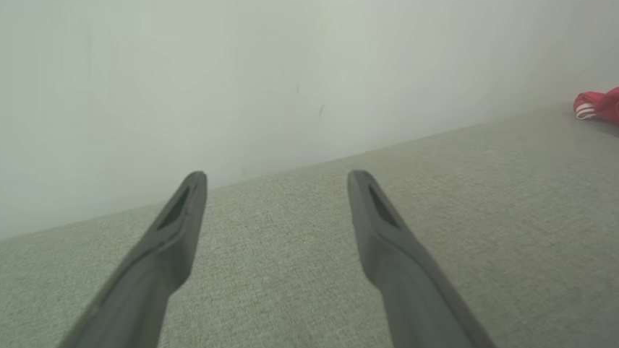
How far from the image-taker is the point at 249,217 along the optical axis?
25.8 cm

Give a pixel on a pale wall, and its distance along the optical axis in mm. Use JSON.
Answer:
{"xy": [171, 40], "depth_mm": 373}

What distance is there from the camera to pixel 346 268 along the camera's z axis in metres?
0.205

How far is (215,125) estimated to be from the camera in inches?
16.73

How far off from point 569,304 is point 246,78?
356mm

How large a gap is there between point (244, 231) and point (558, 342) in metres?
0.177

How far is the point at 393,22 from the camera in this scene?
454 millimetres

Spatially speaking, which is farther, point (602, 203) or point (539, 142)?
point (539, 142)

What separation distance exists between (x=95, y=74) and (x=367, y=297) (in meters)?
0.362

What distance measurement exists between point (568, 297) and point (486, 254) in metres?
0.042

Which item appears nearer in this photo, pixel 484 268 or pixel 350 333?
pixel 350 333

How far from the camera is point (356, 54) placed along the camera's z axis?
1.483ft

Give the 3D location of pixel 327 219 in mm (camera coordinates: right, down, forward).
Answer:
(12, 32, 249)

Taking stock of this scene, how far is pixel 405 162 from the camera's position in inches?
12.85

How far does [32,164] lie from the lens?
369mm

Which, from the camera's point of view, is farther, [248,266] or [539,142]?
[539,142]

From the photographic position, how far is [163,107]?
39.8 centimetres

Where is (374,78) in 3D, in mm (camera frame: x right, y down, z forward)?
(84, -126, 475)
